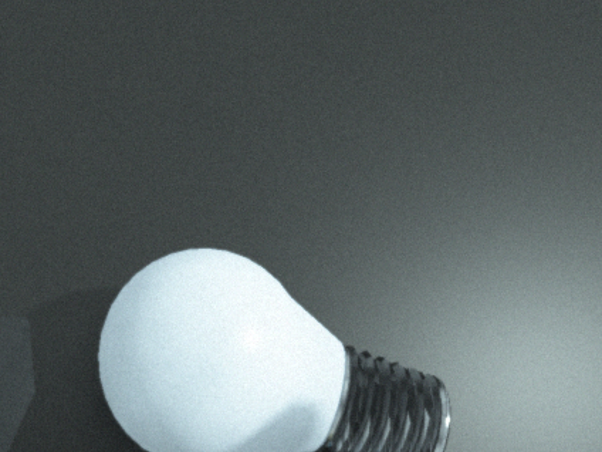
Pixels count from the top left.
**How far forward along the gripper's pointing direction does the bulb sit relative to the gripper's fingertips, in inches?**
1.0

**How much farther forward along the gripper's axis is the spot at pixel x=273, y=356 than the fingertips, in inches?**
1.1

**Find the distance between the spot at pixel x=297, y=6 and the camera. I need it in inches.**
9.8

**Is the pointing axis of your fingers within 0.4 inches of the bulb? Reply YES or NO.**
NO

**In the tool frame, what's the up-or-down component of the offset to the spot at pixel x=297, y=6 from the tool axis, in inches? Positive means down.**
-2.1

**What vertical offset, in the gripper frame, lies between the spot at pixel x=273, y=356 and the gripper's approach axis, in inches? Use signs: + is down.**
0.7

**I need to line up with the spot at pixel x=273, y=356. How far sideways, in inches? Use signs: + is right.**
-0.3

